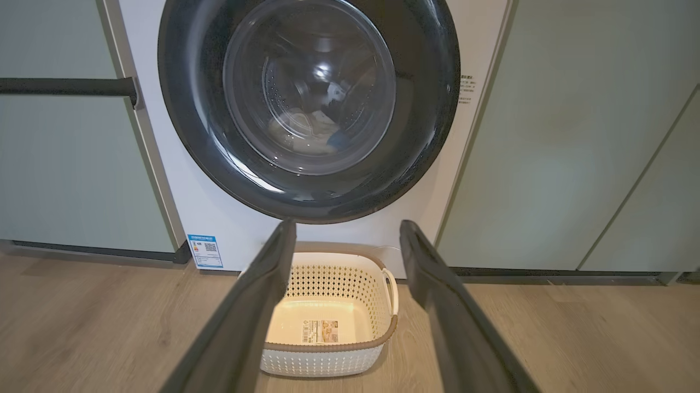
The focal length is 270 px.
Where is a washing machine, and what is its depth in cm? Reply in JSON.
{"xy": [312, 94], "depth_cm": 49.4}
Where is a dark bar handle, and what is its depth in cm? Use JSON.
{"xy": [62, 85], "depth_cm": 45.7}
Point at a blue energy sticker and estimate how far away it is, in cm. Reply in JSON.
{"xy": [203, 243], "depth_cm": 65.5}
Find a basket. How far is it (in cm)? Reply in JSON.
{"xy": [334, 320], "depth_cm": 63.6}
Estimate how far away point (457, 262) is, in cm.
69.6
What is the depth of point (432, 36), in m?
0.39
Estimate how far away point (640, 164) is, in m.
0.55
